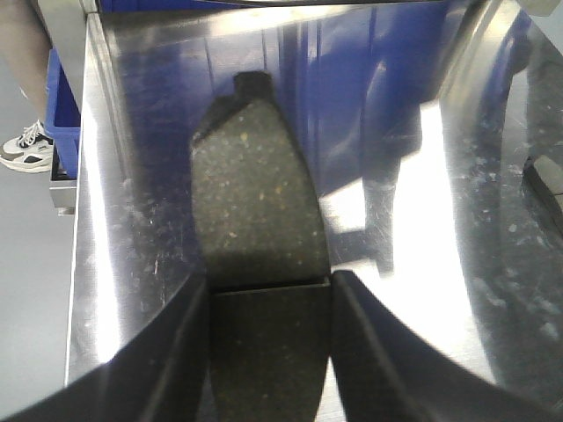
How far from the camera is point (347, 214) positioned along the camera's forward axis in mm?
403

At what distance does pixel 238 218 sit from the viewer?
112 millimetres

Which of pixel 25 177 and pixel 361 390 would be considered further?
pixel 25 177

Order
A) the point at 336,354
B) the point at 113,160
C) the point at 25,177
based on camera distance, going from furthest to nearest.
1. the point at 25,177
2. the point at 113,160
3. the point at 336,354

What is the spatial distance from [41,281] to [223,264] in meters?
1.245

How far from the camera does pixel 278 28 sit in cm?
56.1

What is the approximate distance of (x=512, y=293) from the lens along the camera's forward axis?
0.374 meters

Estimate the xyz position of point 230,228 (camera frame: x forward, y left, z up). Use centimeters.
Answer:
(11.2, 1.1, -1.0)

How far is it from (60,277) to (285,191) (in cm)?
124.5

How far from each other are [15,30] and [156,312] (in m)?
0.903

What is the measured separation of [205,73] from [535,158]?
36.5 centimetres

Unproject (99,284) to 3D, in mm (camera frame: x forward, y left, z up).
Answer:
(345, 136, -74)

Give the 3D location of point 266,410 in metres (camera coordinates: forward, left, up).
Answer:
(0.122, 0.002, -0.061)

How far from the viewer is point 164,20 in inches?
21.56

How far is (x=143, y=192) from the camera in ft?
1.297

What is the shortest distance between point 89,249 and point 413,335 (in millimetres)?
330

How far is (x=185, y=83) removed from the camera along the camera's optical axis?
48.4 cm

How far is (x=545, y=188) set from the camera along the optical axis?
433mm

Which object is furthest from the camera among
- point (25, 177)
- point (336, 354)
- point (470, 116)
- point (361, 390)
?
point (25, 177)

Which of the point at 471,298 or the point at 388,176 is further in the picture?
the point at 388,176

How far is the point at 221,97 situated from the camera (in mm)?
111

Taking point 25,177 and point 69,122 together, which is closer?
point 69,122

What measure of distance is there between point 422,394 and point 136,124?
42.3 cm
